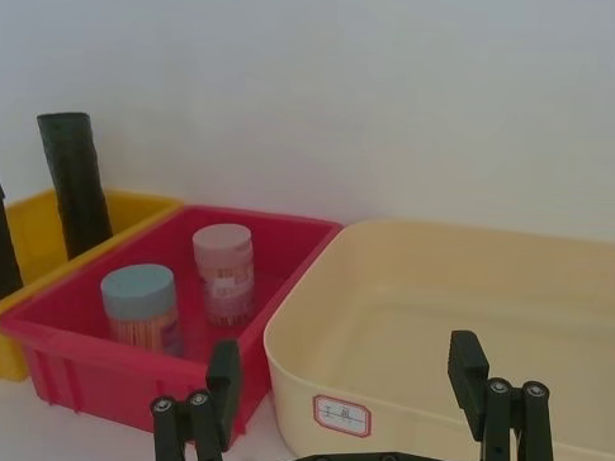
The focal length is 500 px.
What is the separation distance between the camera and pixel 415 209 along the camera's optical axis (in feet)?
1.52

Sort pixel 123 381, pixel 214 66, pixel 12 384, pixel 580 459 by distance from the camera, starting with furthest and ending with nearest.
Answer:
pixel 214 66 > pixel 12 384 > pixel 123 381 > pixel 580 459

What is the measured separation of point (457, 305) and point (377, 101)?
198 mm

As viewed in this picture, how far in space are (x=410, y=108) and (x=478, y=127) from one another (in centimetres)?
6.0

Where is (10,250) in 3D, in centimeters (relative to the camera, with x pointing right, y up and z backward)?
(-25.6, -1.7, -43.5)

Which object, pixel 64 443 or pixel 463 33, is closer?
pixel 64 443

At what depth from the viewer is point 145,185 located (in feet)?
1.87

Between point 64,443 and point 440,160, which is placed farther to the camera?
point 440,160

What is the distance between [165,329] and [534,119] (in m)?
0.33

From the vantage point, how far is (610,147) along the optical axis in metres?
0.39

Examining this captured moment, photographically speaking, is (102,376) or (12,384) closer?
(102,376)

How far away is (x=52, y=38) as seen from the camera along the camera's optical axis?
53.9 cm

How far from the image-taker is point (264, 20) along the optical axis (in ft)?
1.46

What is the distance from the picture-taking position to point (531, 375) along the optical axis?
1.223ft

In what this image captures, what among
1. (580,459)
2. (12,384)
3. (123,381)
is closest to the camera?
(580,459)

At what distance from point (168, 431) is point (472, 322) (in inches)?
13.77

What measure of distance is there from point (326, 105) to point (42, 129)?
267 mm

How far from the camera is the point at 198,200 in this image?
55.0cm

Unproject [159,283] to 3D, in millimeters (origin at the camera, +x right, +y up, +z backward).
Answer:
(-104, -37, -353)

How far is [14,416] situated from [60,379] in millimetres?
54

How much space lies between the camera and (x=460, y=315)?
0.44 metres

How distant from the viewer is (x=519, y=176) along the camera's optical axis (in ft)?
1.37

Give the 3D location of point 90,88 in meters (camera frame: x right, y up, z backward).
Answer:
(-0.233, 0.153, -0.546)
